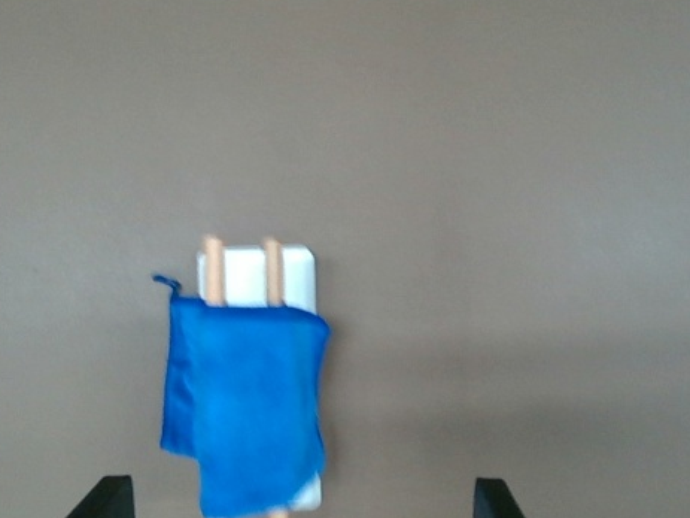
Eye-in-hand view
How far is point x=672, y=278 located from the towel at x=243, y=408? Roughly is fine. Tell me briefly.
Best guess: 0.44 m.

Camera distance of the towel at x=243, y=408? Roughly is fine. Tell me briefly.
It's about 0.42 m away.

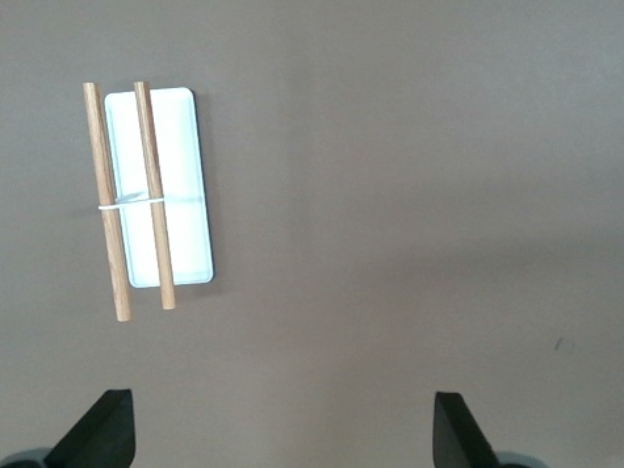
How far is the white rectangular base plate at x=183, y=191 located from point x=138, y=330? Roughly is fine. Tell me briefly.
Best guess: 0.20 m.

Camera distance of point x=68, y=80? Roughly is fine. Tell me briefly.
It's about 0.62 m away.

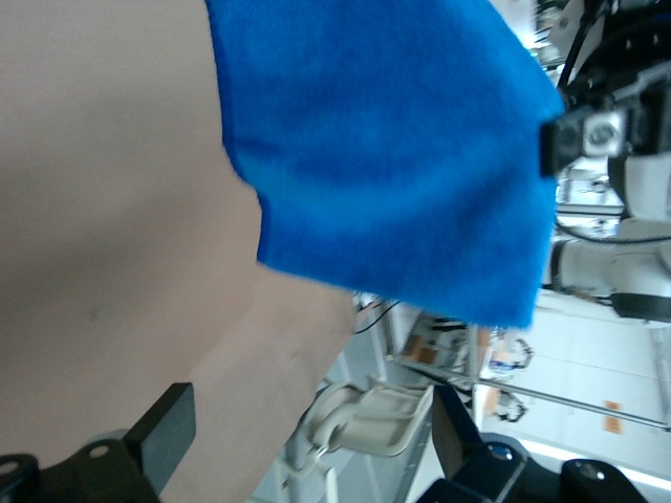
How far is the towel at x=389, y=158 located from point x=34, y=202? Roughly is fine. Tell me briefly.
Best guess: 0.43 m.

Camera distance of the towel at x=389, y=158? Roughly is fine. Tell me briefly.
It's about 0.16 m away.

